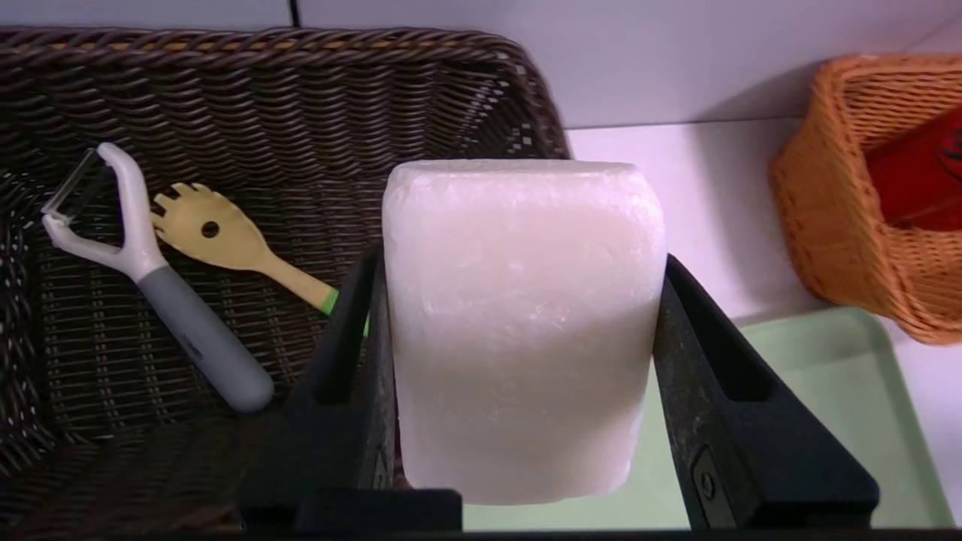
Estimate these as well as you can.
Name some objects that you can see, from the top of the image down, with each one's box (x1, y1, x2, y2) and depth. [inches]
dark brown wicker basket: [0, 28, 567, 538]; 9.6 in
orange wicker basket: [770, 56, 962, 344]; 13.0 in
red object: [866, 107, 962, 231]; 12.4 in
gray handled peeler: [41, 143, 274, 412]; 9.2 in
wooden spaghetti spoon: [150, 183, 338, 316]; 10.5 in
light green tray: [464, 308, 954, 530]; 14.8 in

